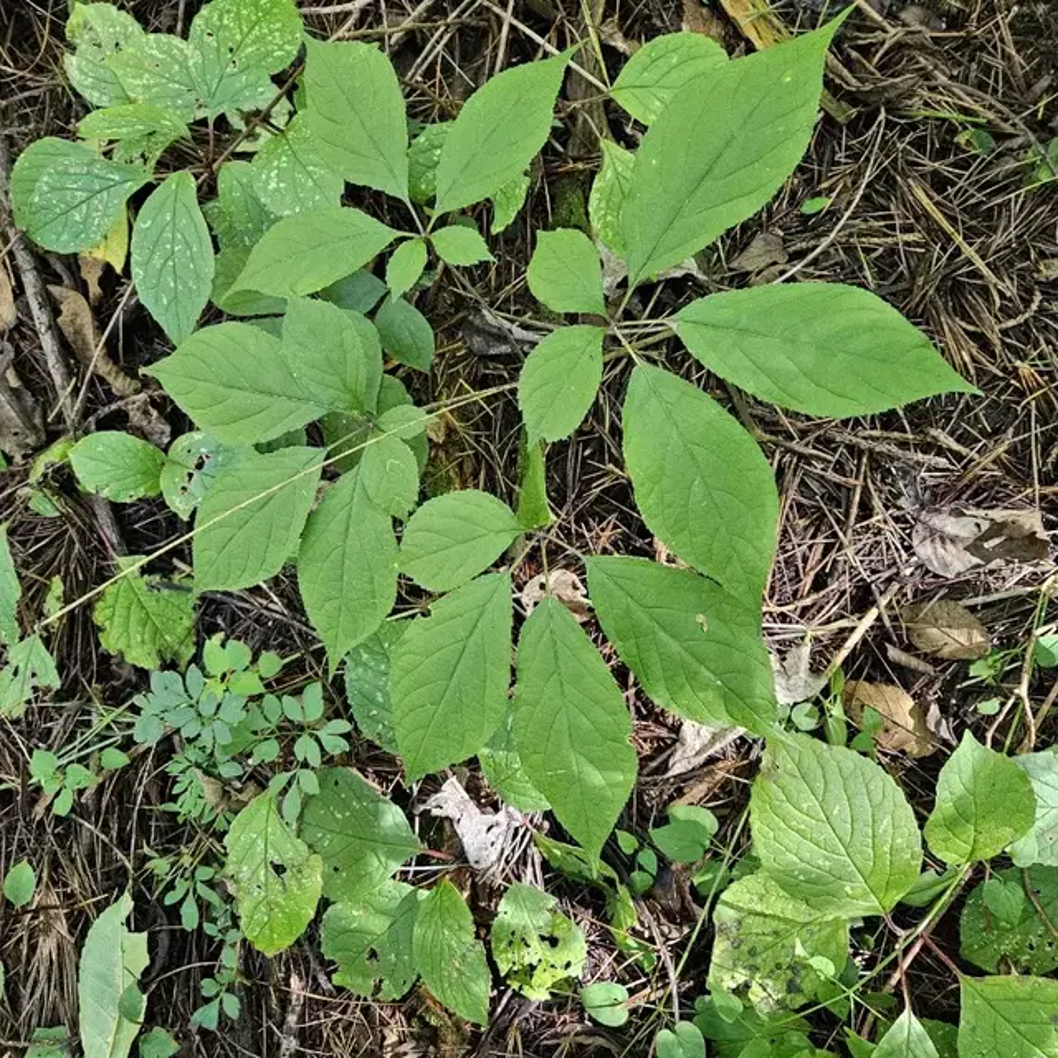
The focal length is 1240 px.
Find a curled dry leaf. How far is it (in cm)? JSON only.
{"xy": [977, 539], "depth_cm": 58.2}
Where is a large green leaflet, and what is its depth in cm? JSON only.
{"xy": [815, 349], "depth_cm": 43.5}
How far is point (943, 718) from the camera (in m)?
0.589
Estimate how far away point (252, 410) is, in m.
0.520
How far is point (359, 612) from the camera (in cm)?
50.0
